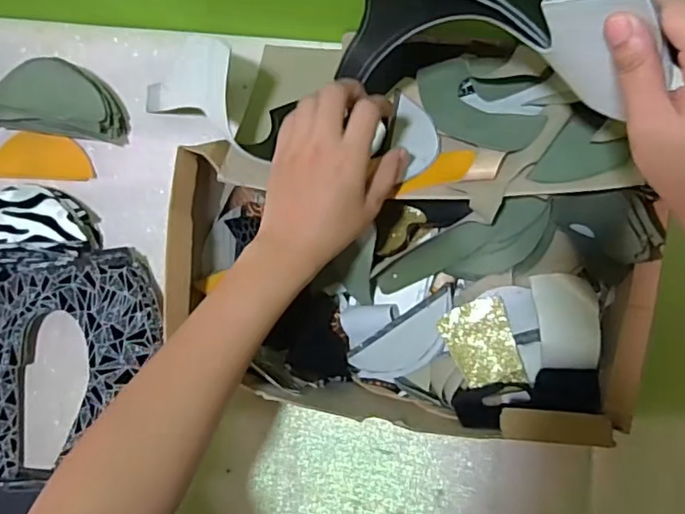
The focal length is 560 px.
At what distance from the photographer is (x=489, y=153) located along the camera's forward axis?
1.356 ft

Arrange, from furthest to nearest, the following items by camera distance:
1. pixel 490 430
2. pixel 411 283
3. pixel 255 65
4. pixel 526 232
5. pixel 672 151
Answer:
1. pixel 255 65
2. pixel 411 283
3. pixel 526 232
4. pixel 490 430
5. pixel 672 151

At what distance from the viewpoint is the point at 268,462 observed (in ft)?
1.614

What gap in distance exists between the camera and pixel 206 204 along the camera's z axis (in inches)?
18.27

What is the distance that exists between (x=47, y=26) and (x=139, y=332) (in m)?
0.339

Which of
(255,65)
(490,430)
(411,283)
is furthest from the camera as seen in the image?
(255,65)

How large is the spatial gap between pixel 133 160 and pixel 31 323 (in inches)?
6.88

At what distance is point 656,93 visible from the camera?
0.834 ft

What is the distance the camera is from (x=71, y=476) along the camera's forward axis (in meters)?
0.304

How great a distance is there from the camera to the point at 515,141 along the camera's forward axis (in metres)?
0.427

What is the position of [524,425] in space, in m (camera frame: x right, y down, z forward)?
(0.123, 0.114, 0.377)

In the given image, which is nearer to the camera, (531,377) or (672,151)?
(672,151)

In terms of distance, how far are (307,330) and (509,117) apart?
0.793 feet

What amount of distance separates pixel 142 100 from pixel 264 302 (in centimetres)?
30.2

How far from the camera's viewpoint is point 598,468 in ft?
1.520

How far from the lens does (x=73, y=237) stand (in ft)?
1.667

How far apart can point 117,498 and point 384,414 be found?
17.4 cm

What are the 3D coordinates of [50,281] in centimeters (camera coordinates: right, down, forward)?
(-25.5, 2.2, 49.9)

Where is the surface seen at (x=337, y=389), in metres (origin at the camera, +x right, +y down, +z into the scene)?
(-0.003, 0.104, 0.442)

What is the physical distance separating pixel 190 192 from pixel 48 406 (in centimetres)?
26.1

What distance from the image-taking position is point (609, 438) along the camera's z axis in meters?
0.368

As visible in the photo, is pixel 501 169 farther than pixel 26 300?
No

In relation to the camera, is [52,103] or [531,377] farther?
[52,103]
